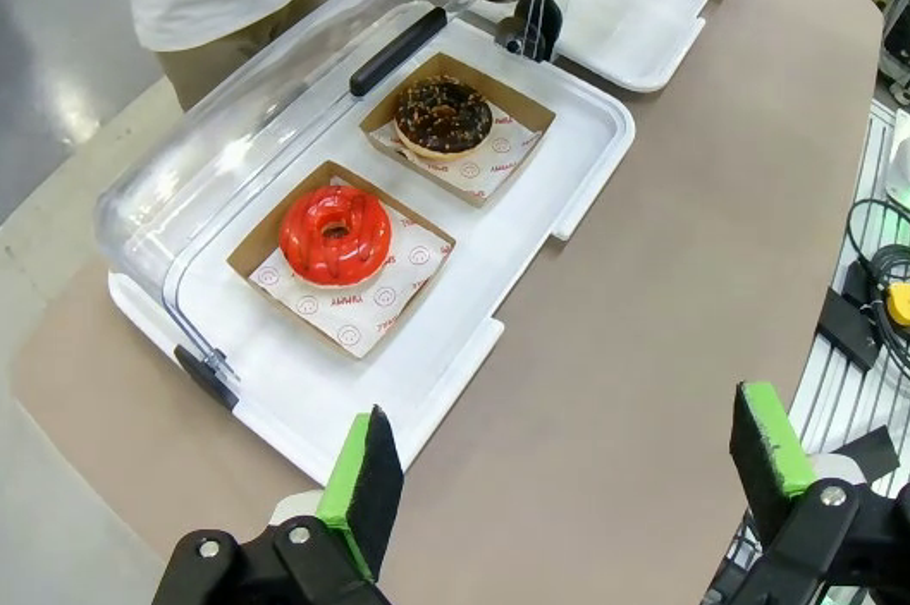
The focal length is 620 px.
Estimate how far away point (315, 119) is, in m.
0.589
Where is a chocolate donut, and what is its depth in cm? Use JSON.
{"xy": [442, 117], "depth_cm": 57.6}
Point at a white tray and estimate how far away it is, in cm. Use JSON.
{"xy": [300, 391], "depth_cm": 45.1}
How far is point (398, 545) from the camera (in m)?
0.407
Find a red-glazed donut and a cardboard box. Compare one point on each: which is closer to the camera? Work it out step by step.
Red-glazed donut: pixel (334, 232), depth ≈ 49.7 cm
Cardboard box: pixel (506, 98), depth ≈ 61.1 cm
Compare the depths: 49.7 < 61.1
Closer: red-glazed donut
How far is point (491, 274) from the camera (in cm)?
52.5
